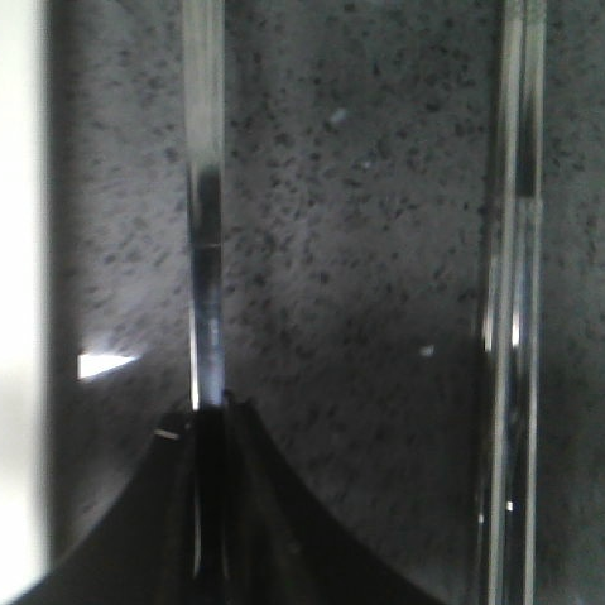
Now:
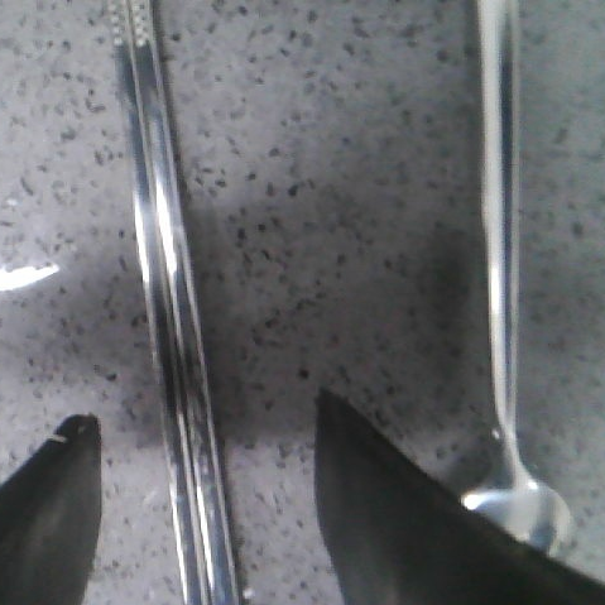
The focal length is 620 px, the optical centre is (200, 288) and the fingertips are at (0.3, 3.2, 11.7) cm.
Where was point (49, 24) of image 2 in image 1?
[436, 2]
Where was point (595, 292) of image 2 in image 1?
out of view
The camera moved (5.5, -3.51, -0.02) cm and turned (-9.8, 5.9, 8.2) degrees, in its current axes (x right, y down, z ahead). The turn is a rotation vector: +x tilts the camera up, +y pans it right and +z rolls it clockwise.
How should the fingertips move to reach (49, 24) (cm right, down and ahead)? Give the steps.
Same point in image 1: (436, 2)
Lens distortion: small
Without the rotation = (436, 2) rotated by (9.8, -5.9, -8.2) degrees = (332, -157)
Parallax in x = 332 - 49 = 283 px
Pixels from centre = 332 - 200 = 132 px
Depth = (focal length · move right - pixels from centre · move ahead) / parallax = (620 · 5.5 - 132 · (-0.02)) / 283 = (3410 - (-2.64)) / 283 = 3412.64 / 283 = 12.1 cm
Right of the camera = (x - centre x) · depth / focal length = (49 - 200) · 12.1 / 620 = -2.9 cm
Down from the camera = (y - centre y) · depth / focal length = (24 - 288) · 12.1 / 620 = -5.2 cm
From the fingertips = (right, down, depth) - fingertips = (-2.9, -5.2, 12.1) - (0.3, 3.2, 11.7) = (-3.2, -8.4, 0.4) cm
If I closed now, would that point be between the fingertips? no
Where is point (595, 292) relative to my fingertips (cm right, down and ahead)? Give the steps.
Same point in image 1: out of view, so can't triangulate
Depth ≈ 14.1 cm
Right of the camera = (x - centre x) · depth / focal length = (595 - 200) · 14.1 / 620 = 9.0 cm
Down from the camera = (y - centre y) · depth / focal length = (292 - 288) · 14.1 / 620 = 0.1 cm
From the fingertips = (right, down, depth) - fingertips = (9.0, 0.1, 14.1) - (0.3, 3.2, 11.7) = (8.7, -3.1, 2.4) cm
If I closed now, would that point be between the fingertips? no
